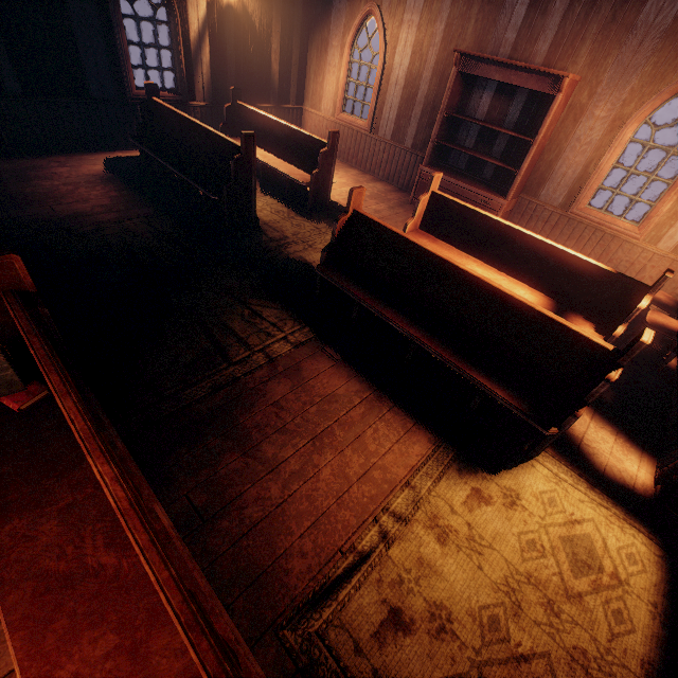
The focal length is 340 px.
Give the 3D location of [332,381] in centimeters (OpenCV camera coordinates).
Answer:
(-7, 43, 338)

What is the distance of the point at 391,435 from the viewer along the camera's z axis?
9.95 ft

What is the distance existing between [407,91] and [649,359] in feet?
22.2

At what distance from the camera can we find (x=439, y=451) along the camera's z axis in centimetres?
297

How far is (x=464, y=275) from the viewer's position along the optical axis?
3.25 meters

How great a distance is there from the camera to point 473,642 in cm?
203

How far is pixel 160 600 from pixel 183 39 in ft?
29.6

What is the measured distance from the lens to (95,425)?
203 cm

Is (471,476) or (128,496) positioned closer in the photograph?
(128,496)

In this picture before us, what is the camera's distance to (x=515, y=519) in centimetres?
262

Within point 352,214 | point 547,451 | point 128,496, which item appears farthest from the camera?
point 352,214

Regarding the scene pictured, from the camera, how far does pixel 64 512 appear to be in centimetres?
174

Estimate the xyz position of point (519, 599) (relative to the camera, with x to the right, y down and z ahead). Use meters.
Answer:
(1.19, 1.71, 2.23)

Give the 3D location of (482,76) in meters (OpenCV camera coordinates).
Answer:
(2.47, -4.52, 5.84)

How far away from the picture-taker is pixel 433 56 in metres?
6.65

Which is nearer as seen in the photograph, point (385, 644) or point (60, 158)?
point (385, 644)

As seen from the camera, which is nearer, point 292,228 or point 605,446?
point 605,446

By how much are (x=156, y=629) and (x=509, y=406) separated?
8.96 feet

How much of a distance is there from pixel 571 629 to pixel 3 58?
378 inches

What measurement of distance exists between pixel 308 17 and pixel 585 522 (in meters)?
11.0

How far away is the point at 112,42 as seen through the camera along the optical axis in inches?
236

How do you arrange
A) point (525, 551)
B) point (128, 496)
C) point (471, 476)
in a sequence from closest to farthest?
point (128, 496)
point (525, 551)
point (471, 476)

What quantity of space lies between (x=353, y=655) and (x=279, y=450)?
1337mm
